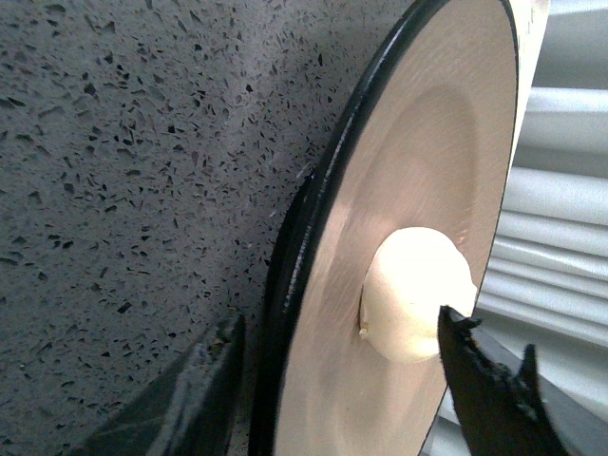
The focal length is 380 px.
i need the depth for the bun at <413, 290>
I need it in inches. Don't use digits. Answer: Five inches
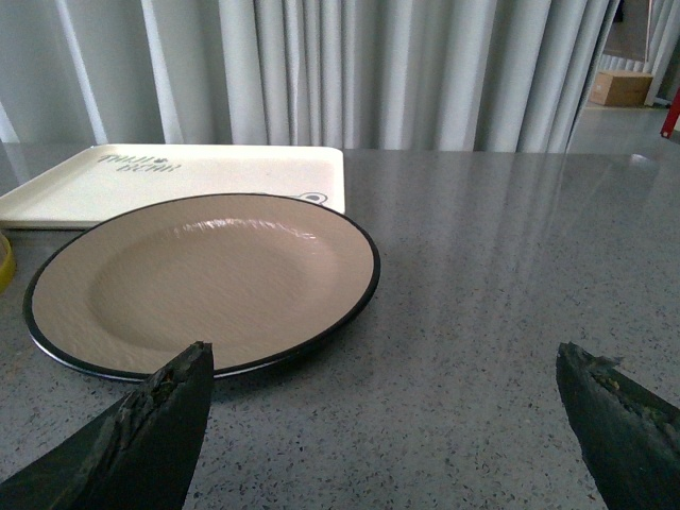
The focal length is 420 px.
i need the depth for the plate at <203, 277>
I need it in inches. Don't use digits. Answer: Thirteen inches
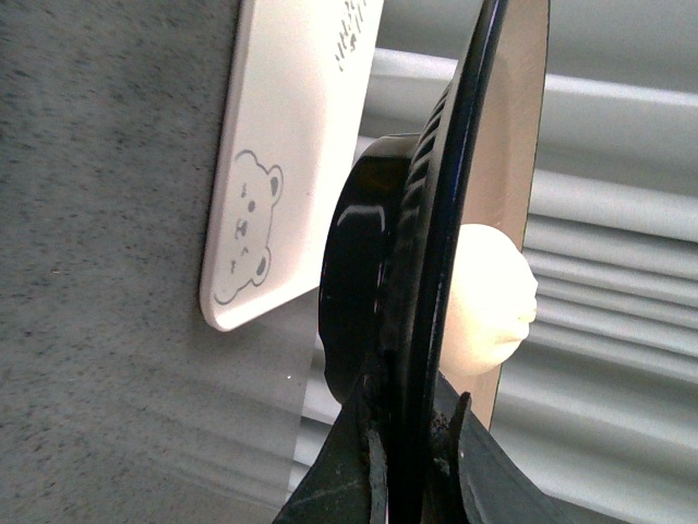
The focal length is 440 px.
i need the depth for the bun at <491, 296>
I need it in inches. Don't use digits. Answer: Six inches
